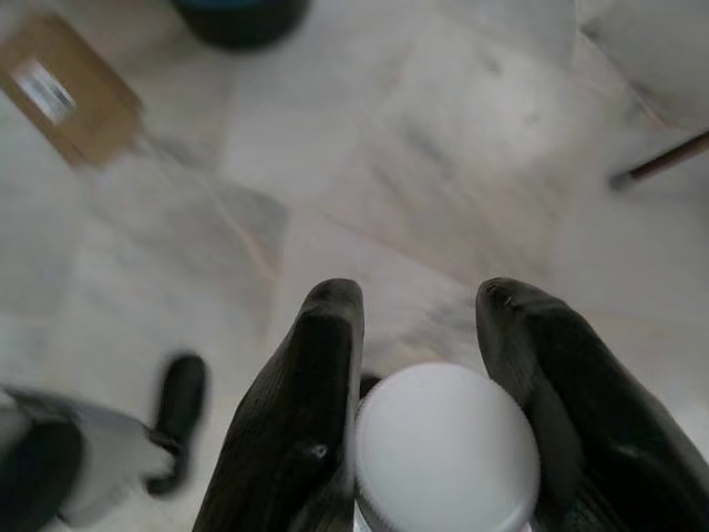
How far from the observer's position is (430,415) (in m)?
0.07

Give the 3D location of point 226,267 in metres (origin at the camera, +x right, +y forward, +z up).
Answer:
(-0.194, 0.677, -0.013)

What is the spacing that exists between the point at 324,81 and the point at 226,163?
0.724ft

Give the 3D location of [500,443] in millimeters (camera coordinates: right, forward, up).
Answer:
(21, 64, -27)

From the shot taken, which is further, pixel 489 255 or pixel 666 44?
pixel 666 44

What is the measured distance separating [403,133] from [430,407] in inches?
27.23

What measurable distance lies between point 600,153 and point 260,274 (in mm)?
613

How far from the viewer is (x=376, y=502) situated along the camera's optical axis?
0.06m

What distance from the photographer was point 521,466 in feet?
0.20

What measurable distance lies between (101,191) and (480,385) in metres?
0.78

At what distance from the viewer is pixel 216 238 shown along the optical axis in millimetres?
686

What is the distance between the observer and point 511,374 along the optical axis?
3.05 inches

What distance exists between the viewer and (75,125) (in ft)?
2.39

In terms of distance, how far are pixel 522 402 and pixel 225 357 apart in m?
0.64

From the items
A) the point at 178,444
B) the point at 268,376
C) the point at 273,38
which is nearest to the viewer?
the point at 268,376

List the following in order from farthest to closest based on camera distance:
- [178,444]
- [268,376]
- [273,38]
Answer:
1. [273,38]
2. [178,444]
3. [268,376]

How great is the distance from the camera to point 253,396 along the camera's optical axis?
6.3 centimetres

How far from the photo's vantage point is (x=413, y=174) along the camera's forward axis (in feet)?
2.30

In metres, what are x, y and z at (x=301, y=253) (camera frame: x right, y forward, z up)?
(-0.080, 0.678, 0.009)

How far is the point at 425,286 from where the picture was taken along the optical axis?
2.194 ft

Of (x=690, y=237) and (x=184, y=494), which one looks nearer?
(x=184, y=494)

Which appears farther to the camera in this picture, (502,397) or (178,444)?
(178,444)
